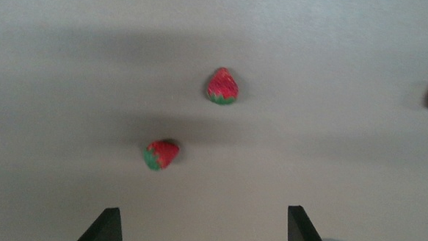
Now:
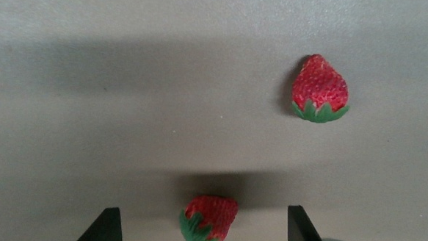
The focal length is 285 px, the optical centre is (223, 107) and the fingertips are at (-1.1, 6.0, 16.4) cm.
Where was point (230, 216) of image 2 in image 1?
[172, 152]
